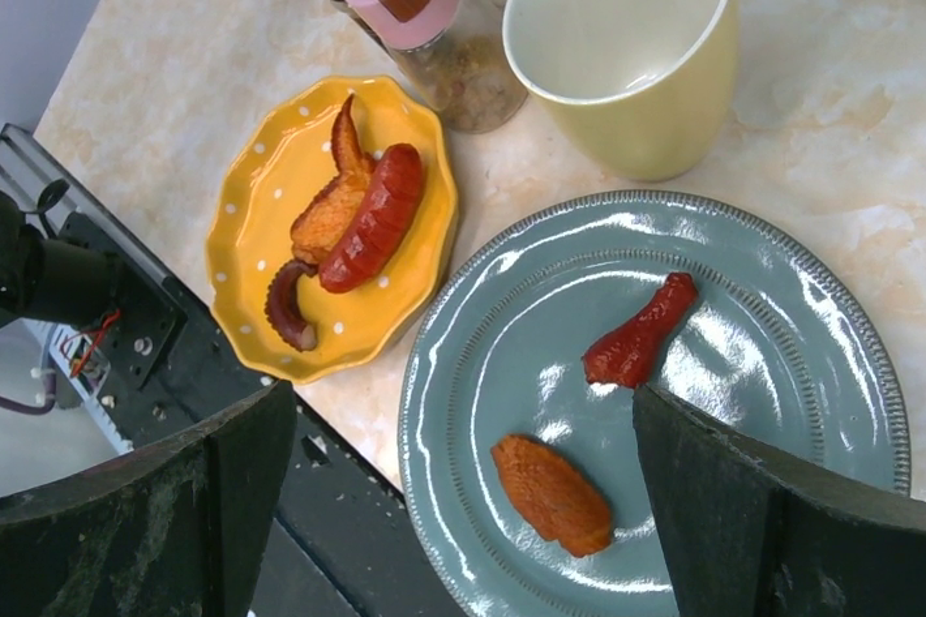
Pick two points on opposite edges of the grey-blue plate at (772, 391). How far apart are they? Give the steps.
True size ~ 22.1 cm
Opposite edges: (416, 528), (839, 283)
Apparent size = sqrt((839 - 416)**2 + (528 - 283)**2) = 489 px
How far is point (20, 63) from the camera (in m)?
0.591
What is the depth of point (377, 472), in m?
0.324
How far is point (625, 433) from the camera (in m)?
0.259
